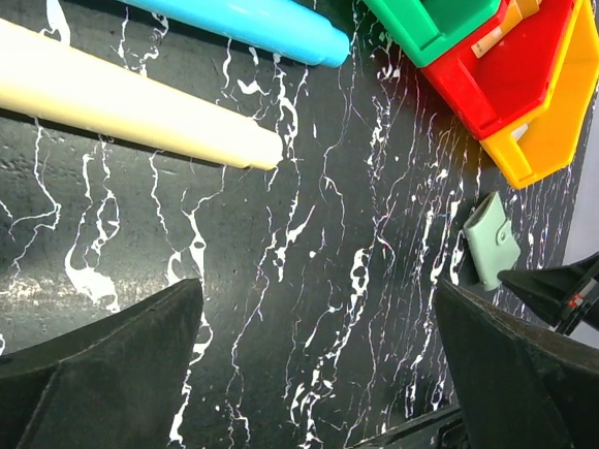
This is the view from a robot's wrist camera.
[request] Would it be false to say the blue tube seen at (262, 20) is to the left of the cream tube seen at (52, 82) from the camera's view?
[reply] Yes.
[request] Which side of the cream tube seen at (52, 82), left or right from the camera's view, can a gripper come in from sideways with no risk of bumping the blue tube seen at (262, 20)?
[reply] Left.
